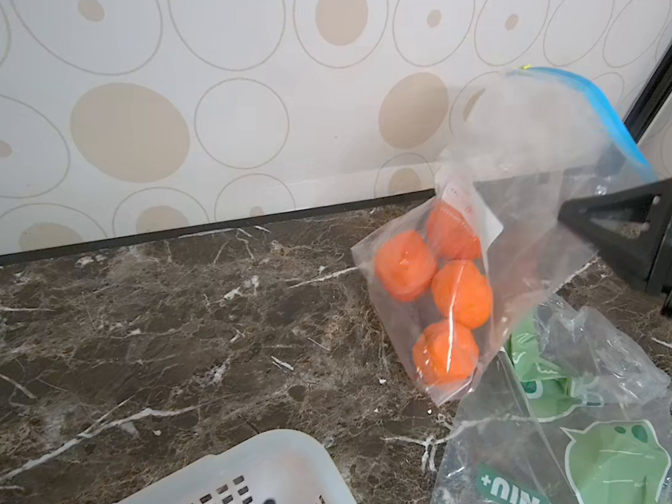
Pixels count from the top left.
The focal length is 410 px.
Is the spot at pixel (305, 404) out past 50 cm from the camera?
no
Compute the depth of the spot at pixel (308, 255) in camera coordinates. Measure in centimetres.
about 52.8 cm
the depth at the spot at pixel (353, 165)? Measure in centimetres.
about 60.9 cm
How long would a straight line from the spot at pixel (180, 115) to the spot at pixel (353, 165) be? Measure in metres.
about 0.222 m
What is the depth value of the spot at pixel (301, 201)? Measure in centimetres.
about 61.2 cm
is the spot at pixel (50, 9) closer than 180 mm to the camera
no
